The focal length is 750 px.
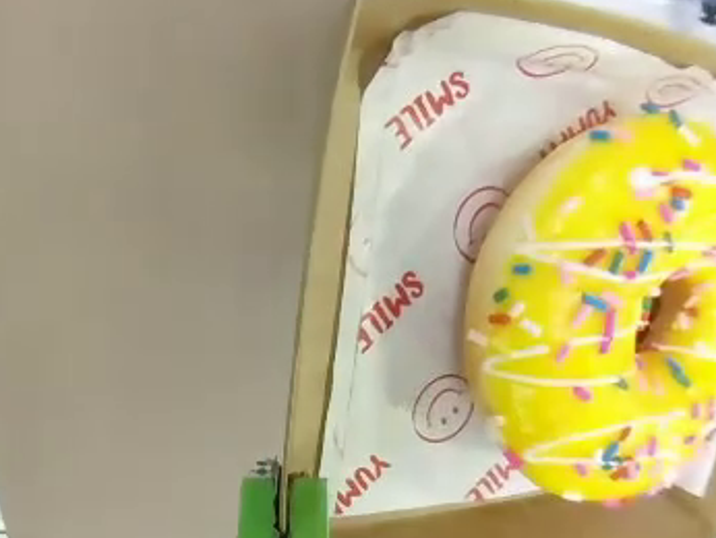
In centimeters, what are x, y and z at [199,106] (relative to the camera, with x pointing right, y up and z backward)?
(-7.8, 8.3, -36.7)

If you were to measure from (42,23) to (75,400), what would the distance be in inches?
8.43

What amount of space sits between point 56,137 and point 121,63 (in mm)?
51

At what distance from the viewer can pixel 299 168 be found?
385 millimetres

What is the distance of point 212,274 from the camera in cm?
39.6

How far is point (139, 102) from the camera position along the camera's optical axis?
1.185 ft

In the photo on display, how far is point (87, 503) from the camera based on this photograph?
43.2 centimetres

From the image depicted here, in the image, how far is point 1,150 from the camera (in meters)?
0.356

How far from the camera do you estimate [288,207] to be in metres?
0.391

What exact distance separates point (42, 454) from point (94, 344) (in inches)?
3.33

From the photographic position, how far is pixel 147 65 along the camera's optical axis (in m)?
0.356

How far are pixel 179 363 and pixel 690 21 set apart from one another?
348 mm

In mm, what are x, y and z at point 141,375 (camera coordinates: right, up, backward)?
(-122, -60, -409)

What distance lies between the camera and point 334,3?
1.184 ft
